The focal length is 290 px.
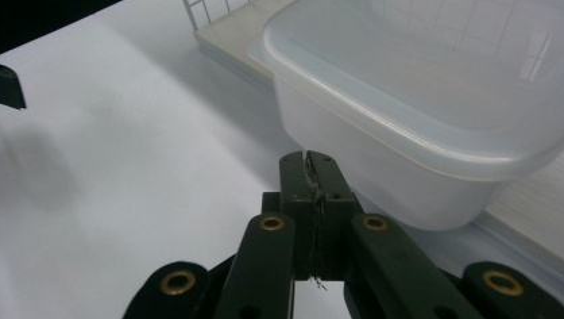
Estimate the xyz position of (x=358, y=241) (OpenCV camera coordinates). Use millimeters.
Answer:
(18, 19, 68)

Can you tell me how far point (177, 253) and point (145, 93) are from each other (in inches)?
5.97

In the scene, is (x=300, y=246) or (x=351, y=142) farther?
(x=351, y=142)

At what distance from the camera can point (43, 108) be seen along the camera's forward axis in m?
0.254

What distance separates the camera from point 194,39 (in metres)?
0.293

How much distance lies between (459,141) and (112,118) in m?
0.242

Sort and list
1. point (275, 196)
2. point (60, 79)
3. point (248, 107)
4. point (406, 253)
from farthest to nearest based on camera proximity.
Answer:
point (60, 79)
point (248, 107)
point (275, 196)
point (406, 253)

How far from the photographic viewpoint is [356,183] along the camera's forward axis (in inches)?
6.19

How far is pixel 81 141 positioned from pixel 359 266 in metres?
0.237

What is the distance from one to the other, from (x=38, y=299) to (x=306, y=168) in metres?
0.167

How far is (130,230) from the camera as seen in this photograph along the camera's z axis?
175 millimetres

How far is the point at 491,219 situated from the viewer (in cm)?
14.2

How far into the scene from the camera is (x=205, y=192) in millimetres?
185

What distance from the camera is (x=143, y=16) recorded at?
334mm

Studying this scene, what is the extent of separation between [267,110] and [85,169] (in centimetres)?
13.8

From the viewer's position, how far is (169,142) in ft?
0.703

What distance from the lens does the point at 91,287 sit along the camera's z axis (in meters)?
0.158

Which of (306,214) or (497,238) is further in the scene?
(497,238)

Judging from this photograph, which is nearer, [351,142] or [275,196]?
[275,196]

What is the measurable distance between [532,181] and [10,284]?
28.6 centimetres

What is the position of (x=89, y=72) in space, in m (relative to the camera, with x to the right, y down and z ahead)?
(-0.186, -0.084, 0.280)

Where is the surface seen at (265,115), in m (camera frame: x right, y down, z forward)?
(-0.013, -0.033, 0.219)

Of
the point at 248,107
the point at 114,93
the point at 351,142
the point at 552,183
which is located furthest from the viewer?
the point at 114,93
